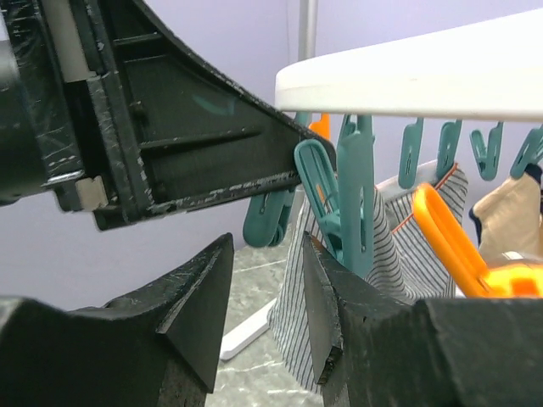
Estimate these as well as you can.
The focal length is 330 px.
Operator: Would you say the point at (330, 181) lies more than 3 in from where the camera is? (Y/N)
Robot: Y
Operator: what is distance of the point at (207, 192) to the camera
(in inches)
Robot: 5.0
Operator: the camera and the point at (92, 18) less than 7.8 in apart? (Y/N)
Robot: Y
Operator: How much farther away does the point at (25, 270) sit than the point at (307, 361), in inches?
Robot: 6.5
